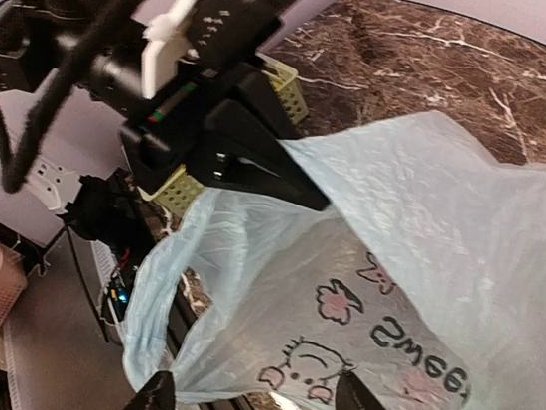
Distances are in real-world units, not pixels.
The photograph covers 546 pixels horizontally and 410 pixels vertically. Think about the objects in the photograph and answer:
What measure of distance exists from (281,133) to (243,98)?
26 mm

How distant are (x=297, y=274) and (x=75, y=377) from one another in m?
0.433

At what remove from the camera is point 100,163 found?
2.227 ft

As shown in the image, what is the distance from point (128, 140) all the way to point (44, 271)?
0.691 meters

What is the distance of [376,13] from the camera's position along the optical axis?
2.054ft

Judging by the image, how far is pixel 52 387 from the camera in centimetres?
45.6

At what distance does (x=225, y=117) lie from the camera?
0.156 meters

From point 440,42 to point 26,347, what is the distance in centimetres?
100.2

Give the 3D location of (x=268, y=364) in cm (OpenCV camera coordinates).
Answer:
(-0.2, 12.6, 25.0)

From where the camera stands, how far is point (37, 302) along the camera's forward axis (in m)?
0.595

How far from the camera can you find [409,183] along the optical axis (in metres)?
0.131

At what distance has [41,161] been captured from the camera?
0.392 meters

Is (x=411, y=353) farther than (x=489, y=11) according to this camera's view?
No

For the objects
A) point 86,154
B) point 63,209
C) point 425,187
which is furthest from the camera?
point 86,154

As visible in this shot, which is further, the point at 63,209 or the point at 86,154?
the point at 86,154

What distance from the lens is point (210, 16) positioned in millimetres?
110

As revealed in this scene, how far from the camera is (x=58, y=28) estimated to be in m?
0.166

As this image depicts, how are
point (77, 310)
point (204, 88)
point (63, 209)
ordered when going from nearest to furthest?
point (204, 88), point (63, 209), point (77, 310)

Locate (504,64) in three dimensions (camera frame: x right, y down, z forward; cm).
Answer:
(37.3, -22.7, 42.9)

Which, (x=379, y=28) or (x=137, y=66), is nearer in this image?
(x=137, y=66)

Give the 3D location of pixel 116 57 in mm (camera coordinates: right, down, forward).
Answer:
(-86, -83, 164)

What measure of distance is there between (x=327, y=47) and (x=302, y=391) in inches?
23.89

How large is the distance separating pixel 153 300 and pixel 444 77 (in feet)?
1.665
